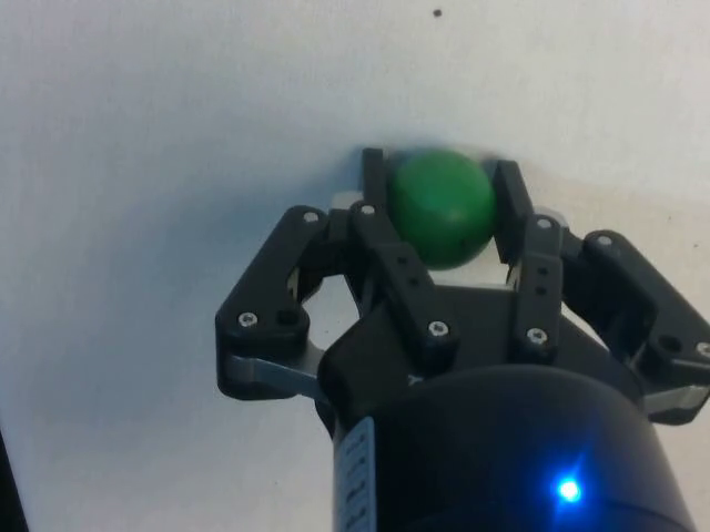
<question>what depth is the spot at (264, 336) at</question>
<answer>Approx. 15.1 cm.</answer>
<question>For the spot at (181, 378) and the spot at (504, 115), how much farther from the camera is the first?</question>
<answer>Approx. 8.3 cm.</answer>
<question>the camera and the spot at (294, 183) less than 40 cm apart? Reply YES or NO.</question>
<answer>YES.</answer>
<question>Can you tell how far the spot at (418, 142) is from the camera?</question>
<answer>Approx. 25.4 cm.</answer>
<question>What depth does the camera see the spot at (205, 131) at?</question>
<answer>Approx. 25.1 cm.</answer>
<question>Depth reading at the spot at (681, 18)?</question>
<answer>Approx. 22.8 cm.</answer>
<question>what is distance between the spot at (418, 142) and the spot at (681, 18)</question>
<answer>Approx. 9.7 cm.</answer>
